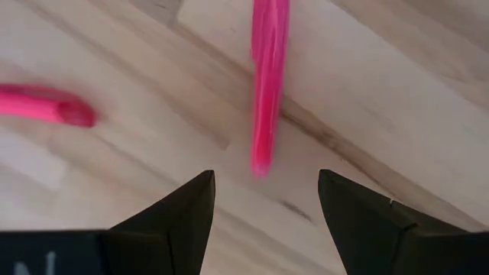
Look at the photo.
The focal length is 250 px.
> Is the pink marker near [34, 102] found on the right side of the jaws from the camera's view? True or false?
False.
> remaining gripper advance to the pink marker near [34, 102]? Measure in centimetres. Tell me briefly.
About 2.5 cm, forward only.
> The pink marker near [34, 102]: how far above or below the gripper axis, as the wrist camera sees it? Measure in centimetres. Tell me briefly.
About 3.1 cm up.
